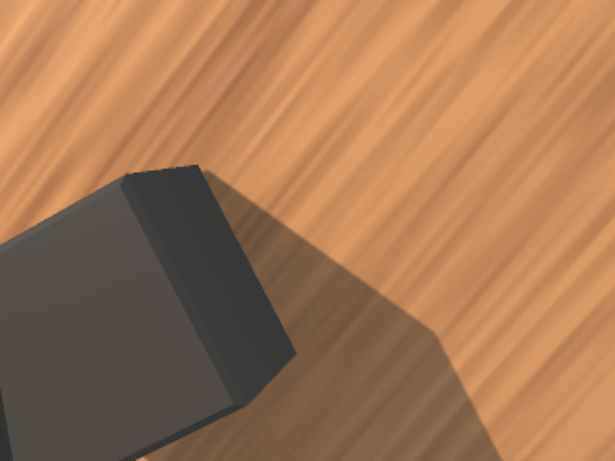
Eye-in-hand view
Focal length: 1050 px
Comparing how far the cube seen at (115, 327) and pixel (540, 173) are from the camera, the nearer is the cube seen at (115, 327).
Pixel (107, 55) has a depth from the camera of 0.205 metres.
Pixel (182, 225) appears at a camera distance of 0.178 metres.
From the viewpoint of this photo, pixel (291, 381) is 0.204 metres away.
